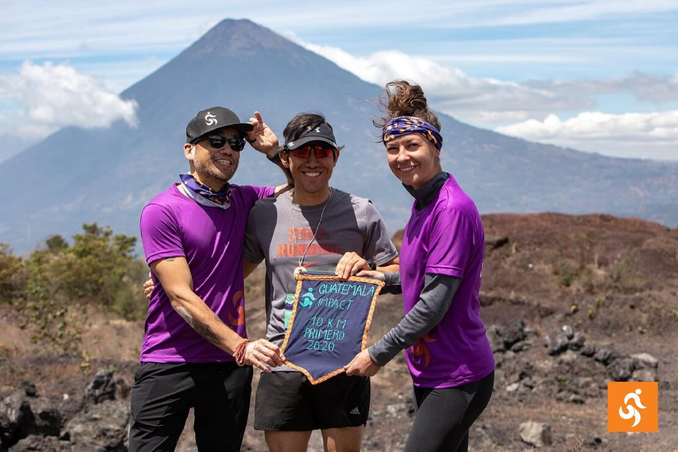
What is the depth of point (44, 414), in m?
6.168
